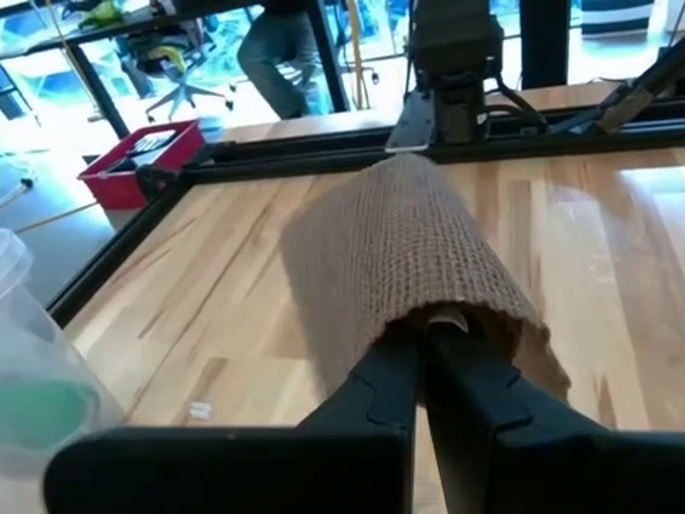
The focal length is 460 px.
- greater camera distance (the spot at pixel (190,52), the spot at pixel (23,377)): The spot at pixel (190,52).
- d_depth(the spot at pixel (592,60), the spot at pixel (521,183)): 1.92 m.
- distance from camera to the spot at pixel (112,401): 0.35 m.
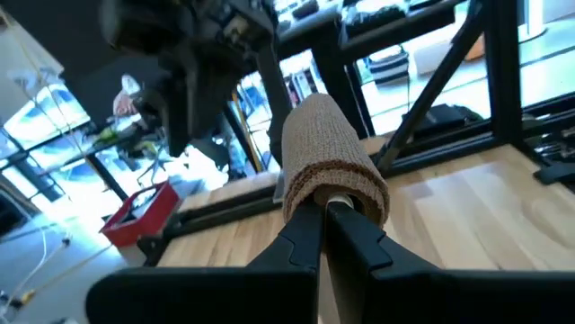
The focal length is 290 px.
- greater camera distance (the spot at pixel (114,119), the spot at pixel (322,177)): The spot at pixel (114,119).
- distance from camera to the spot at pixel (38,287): 2.40 m.
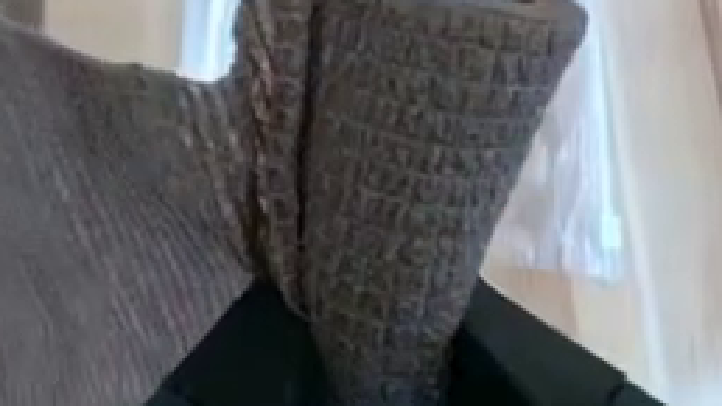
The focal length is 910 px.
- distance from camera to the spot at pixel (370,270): 0.09 m.
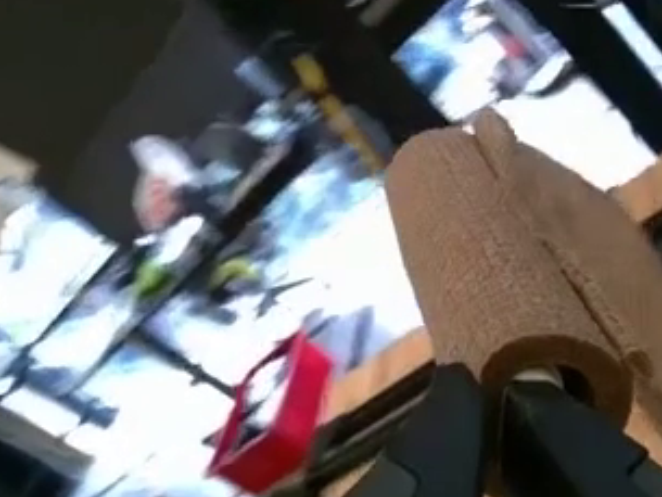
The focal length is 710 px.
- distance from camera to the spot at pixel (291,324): 3.80 m.
